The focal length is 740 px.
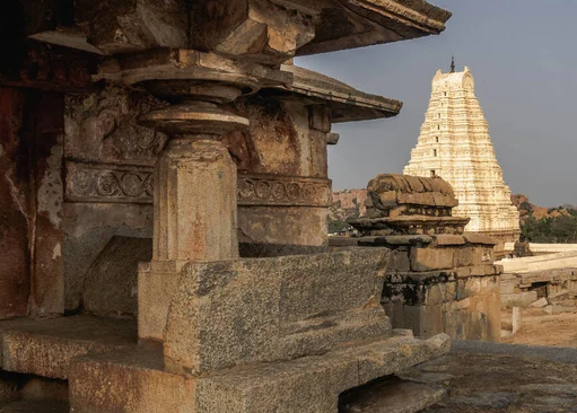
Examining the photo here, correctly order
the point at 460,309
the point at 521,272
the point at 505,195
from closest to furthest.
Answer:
1. the point at 460,309
2. the point at 521,272
3. the point at 505,195

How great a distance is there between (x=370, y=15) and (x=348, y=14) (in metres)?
0.11

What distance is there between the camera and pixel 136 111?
4288 millimetres

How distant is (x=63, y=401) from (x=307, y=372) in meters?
1.47

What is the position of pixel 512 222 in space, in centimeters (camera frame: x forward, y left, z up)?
(3679, -1110, -81)

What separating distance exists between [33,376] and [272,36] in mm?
1987

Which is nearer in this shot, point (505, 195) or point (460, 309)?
point (460, 309)

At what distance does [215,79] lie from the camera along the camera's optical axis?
304cm

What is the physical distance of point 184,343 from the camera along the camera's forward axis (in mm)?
2477

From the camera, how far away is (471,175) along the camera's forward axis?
3608cm

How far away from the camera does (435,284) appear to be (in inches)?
331

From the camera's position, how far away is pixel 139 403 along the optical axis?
2.62 m

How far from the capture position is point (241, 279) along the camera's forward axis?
8.46 ft

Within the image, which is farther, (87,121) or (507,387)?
(507,387)

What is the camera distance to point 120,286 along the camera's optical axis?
12.4 ft

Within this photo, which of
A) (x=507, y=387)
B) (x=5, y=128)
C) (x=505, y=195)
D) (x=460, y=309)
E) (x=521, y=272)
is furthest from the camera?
(x=505, y=195)

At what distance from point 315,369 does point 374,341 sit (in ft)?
1.98

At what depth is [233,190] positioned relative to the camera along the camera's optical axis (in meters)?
3.16

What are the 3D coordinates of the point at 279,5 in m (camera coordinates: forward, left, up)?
(3.10, 0.04, 0.84)

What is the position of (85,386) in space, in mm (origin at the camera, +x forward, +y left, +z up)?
(2807, 765, -678)

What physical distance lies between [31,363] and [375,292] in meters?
1.56

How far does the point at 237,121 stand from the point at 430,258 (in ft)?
18.7

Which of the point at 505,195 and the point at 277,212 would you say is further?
the point at 505,195
